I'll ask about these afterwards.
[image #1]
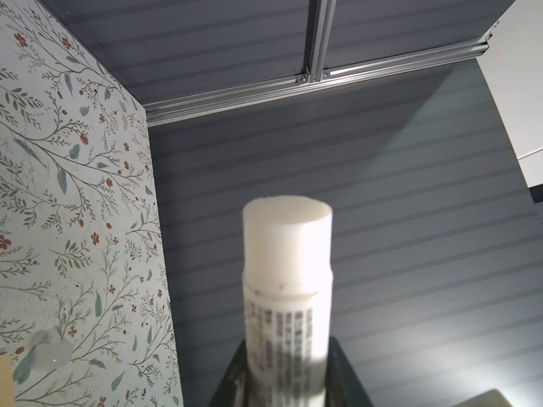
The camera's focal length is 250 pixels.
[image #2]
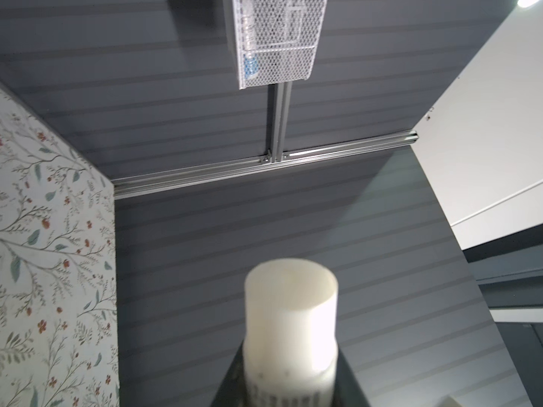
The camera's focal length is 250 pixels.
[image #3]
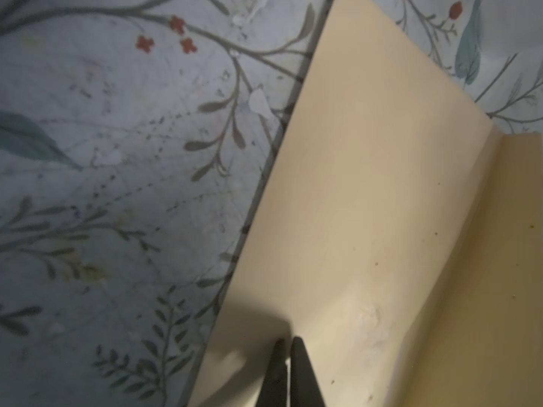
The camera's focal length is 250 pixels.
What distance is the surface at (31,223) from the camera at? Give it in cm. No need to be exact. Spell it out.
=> Seven centimetres
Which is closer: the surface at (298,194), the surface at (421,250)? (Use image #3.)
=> The surface at (298,194)
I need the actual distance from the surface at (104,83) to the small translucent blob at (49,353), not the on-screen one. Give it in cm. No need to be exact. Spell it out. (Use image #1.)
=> Forty-four centimetres
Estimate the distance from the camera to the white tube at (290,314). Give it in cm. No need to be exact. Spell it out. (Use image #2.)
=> Six centimetres
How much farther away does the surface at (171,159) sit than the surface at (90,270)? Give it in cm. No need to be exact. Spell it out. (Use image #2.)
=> Seventeen centimetres
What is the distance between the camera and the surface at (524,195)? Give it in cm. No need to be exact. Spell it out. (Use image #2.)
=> One hundred fifty-two centimetres
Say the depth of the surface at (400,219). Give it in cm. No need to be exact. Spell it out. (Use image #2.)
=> Seventy-four centimetres
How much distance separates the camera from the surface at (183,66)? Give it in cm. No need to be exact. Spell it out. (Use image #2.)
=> Forty-seven centimetres
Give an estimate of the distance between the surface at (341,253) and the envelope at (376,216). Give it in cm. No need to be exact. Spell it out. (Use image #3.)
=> Two centimetres
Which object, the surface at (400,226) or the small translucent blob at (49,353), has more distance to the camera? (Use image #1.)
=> The surface at (400,226)
